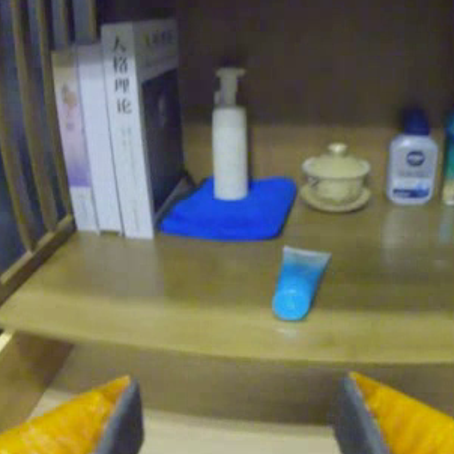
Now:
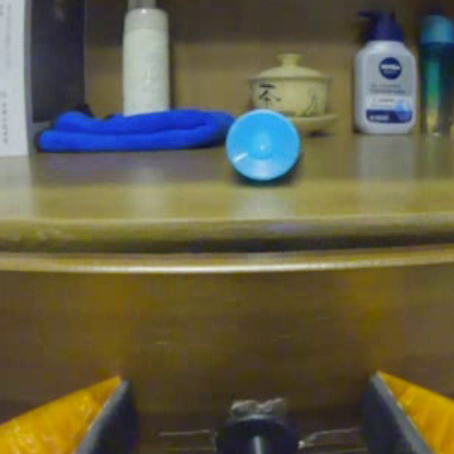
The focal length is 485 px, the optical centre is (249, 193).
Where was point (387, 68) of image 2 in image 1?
[412, 158]
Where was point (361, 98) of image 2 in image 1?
[391, 179]
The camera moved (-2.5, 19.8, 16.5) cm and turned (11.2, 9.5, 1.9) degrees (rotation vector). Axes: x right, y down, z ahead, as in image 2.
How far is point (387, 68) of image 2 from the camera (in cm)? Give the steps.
In image 1: (412, 158)
Lens distortion: too large to triangulate
Depth by eye ≈ 43.8 cm
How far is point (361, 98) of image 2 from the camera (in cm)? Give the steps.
In image 1: (391, 179)
Lens distortion: too large to triangulate
Depth by eye ≈ 44.9 cm
